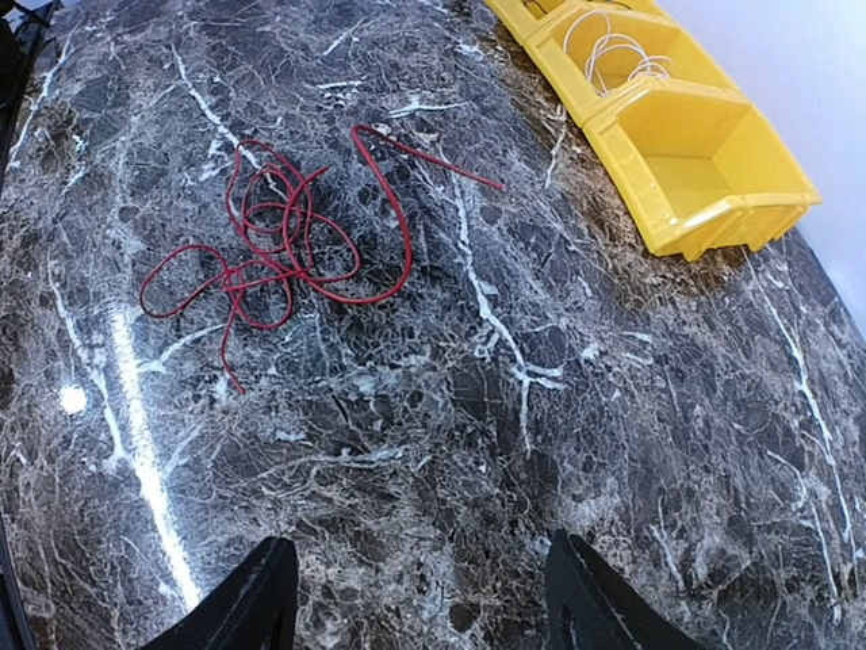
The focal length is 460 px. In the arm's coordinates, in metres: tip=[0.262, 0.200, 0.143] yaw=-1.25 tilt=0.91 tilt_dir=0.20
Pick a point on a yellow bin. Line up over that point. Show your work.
Yellow bin: at (705, 175)
Going straight down, the gripper lands at: (384, 548)
Offset right in the picture ≈ 0.288 m
Offset up in the picture ≈ 0.292 m
Picture right, in the arm's axes = (cos(yaw), sin(yaw)) = (cos(-1.25), sin(-1.25)) = (0.315, -0.949)
Picture up, in the arm's axes = (-sin(yaw), cos(yaw)) = (0.949, 0.315)
Move = offset right × picture right + offset up × picture up = 0.288 × (0.315, -0.949) + 0.292 × (0.949, 0.315) = (0.368, -0.181) m
New position = tip + move = (0.262, 0.200) + (0.368, -0.181) = (0.630, 0.019) m
Distance to move = √(0.368² + (-0.181)²) = 0.410 m
Lined up before the move (within 0.02 m)? 0.410 ≥ 0.02, so no
